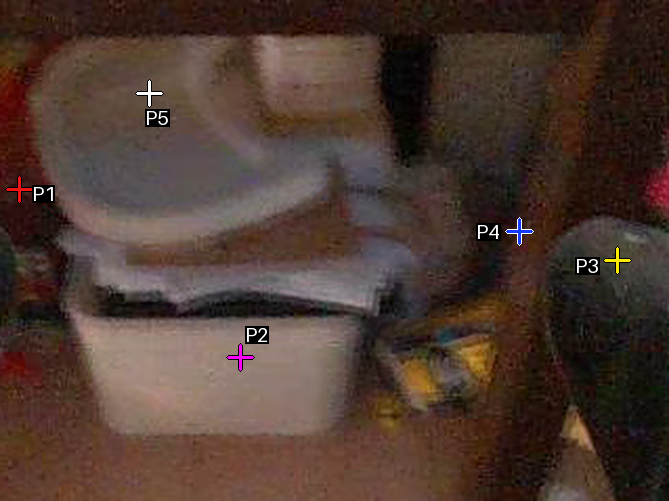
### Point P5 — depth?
102.1 centimetres

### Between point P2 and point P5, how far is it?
35.1 centimetres

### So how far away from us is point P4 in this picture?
65.6 centimetres

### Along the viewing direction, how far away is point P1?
99.5 centimetres

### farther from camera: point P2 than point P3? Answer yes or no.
yes

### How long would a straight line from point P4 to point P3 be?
57.2 centimetres

